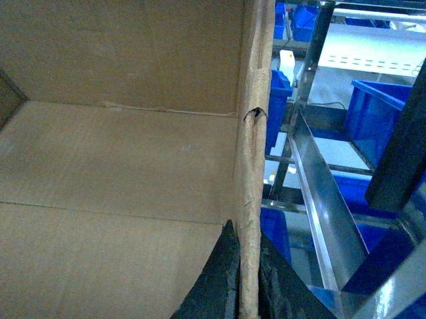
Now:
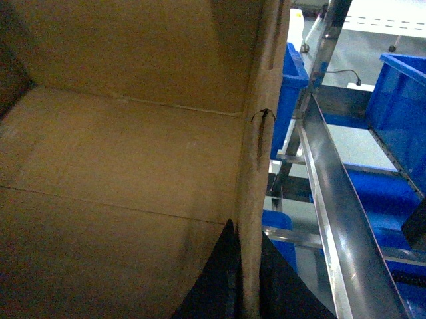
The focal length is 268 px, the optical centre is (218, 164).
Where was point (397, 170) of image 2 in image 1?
[368, 168]
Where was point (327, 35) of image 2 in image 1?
[309, 68]
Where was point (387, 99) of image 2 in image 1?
[357, 115]
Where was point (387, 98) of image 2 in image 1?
[357, 114]
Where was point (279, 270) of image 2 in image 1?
on the gripper
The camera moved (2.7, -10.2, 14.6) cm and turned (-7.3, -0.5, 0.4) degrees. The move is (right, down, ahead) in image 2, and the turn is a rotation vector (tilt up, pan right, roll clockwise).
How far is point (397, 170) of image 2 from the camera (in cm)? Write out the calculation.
Same point in image 1: (368, 168)
Lens distortion: small
With the camera's turn undone = (368, 168) rotated by (7.3, 0.5, -0.4) degrees = (372, 133)
Parallax in y = 133 - 170 = -37 px
Pixels from centre = 133 - 164 = -31 px
Depth = (focal length * move down - pixels from centre * move ahead) / parallax = (268 * (-10.2) - (-31) * 14.6) / (-37) = (-2733.6 - (-452.6)) / (-37) = -2281 / (-37) = 61.6 cm
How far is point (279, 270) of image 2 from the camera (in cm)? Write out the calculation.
Same point in image 1: it moves with the camera, so can't triangulate
Estimated depth: about 6.9 cm
